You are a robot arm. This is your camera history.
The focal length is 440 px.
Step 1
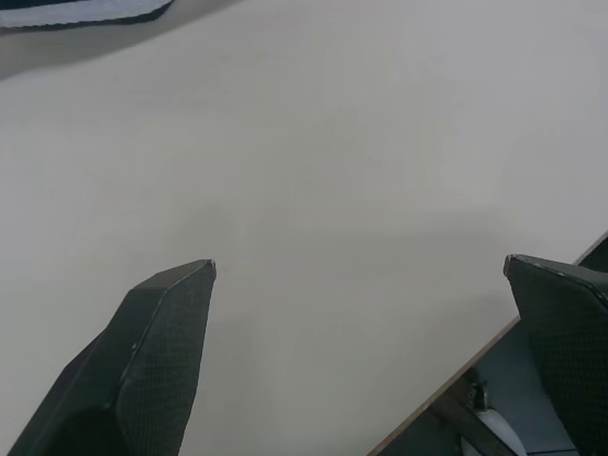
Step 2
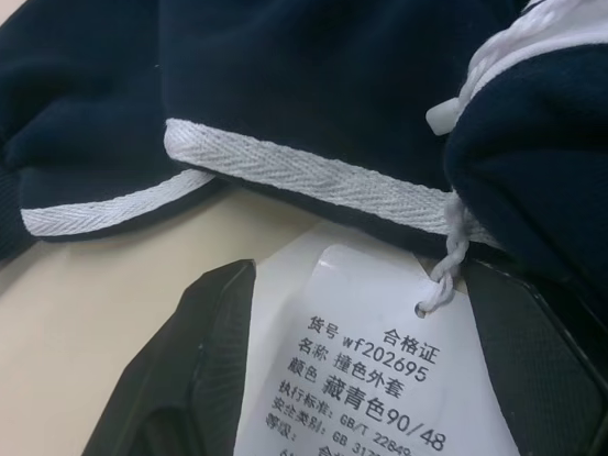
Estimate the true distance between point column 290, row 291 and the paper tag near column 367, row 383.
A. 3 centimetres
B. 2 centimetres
A. 3 centimetres
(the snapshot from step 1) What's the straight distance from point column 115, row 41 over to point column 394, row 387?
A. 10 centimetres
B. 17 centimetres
B. 17 centimetres
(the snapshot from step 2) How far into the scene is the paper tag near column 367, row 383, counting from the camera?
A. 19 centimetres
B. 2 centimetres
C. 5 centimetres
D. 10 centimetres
D. 10 centimetres
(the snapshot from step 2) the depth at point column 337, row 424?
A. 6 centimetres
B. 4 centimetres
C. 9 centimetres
C. 9 centimetres
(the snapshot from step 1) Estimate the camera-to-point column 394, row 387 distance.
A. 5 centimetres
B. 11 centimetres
B. 11 centimetres
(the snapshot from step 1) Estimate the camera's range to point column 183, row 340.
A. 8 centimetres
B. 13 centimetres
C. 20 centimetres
A. 8 centimetres
